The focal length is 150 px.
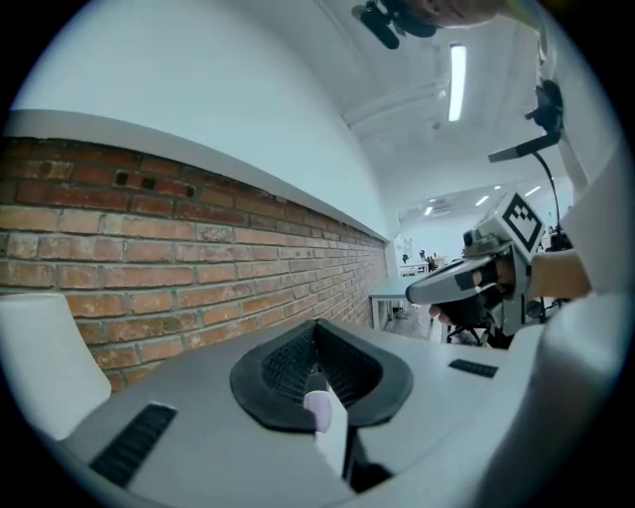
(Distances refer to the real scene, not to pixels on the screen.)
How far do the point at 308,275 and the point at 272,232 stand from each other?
0.896 feet

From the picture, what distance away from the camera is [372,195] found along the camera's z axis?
1.822 meters

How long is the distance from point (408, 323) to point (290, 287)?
2.467m

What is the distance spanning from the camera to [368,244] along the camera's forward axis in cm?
176.7

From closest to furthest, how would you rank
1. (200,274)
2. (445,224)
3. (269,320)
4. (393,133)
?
(200,274)
(269,320)
(393,133)
(445,224)

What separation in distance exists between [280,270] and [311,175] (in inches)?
16.70

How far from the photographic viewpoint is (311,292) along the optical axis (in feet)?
2.350

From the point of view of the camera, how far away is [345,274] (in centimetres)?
107.8

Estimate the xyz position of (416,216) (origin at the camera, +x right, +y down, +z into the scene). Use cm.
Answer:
(385.6, -134.4, 509.5)

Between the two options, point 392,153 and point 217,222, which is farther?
point 392,153

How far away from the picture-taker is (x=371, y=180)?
2031mm

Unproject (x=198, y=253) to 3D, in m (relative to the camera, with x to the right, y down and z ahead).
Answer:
(-0.315, 0.006, 0.342)

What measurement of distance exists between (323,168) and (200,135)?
1.984 feet

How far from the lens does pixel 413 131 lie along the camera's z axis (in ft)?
6.370

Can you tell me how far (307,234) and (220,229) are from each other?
16.91 inches

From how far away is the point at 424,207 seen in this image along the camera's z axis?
16.027ft

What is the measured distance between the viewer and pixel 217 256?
0.386m

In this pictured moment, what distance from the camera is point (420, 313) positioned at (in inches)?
94.29

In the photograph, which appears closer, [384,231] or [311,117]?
[311,117]

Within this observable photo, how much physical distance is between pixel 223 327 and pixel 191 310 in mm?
105

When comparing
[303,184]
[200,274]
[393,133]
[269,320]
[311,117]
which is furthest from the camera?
[393,133]

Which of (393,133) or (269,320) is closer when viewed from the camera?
(269,320)

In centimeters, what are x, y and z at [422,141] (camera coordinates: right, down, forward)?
(205.7, -214.9, 215.9)
